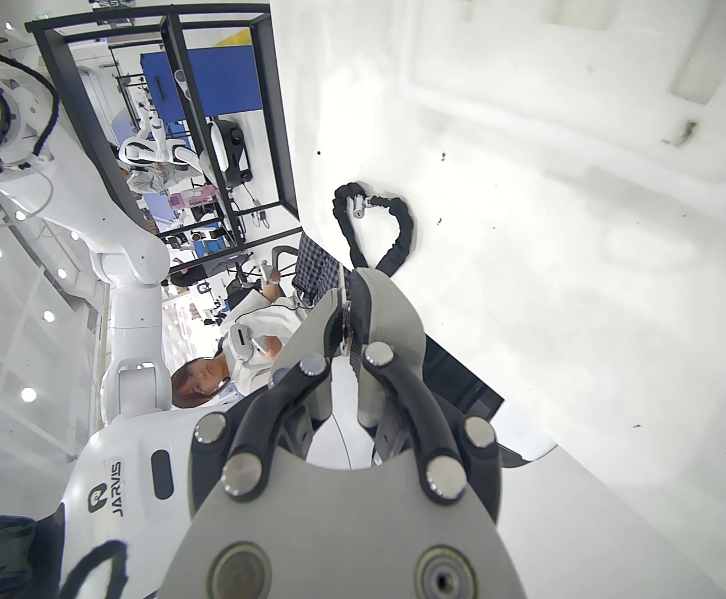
The 3D distance between the spot at pixel (544, 476) and the spot at pixel (275, 439) comes to 146.0 cm.
The 3D distance between the spot at pixel (389, 414) and the spot at pixel (605, 98) comes to 25.0 cm.
The 3D distance between the spot at pixel (81, 299) and the spot at pixel (612, 336) comes to 636.3 cm.
In this image, the depth of the spot at pixel (612, 336) is roughly 24.5 cm.
The spot at pixel (81, 299) is farther from the camera than the spot at pixel (544, 476) by 331.6 cm.
Relative to the camera, the spot at pixel (275, 439) sits at a depth of 6.4 cm.
